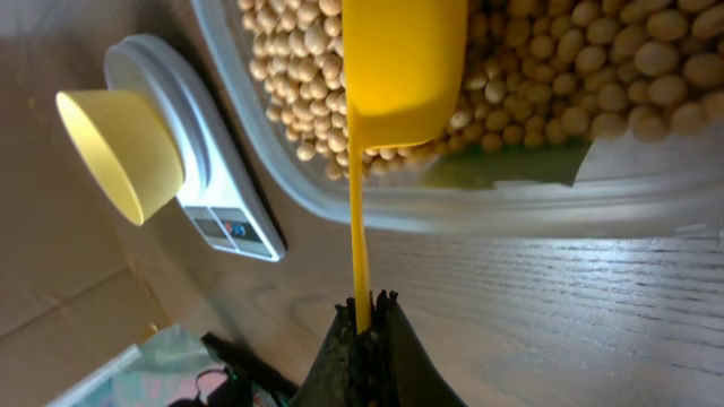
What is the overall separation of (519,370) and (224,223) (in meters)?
0.282

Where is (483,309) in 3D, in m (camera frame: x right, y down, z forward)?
(0.073, 0.063, 0.213)

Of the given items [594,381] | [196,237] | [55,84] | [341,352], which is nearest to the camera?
[341,352]

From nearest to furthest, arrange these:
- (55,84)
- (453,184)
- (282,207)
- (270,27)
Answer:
(453,184)
(270,27)
(282,207)
(55,84)

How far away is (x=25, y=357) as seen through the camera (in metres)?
0.845

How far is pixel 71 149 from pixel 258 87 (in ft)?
3.102

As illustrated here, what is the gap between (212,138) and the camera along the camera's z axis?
28.8 centimetres

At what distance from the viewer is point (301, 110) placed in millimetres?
139

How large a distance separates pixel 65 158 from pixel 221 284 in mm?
672

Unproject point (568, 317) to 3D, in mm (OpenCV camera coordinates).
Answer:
(102, 56, 178)

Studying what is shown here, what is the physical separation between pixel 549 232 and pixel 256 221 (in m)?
0.265

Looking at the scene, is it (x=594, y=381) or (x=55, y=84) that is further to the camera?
(x=55, y=84)

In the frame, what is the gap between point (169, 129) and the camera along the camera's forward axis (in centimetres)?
29.1

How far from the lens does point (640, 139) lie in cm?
8.1

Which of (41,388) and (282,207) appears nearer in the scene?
(282,207)

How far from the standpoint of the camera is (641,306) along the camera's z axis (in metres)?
0.152

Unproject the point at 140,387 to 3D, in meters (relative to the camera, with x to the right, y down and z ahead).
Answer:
(-0.606, 0.517, 1.012)

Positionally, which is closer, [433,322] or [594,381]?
[594,381]

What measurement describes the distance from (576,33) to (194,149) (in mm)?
272

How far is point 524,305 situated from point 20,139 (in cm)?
110.3

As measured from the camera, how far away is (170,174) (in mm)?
298

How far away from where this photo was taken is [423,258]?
0.743 feet

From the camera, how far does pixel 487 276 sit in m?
0.200
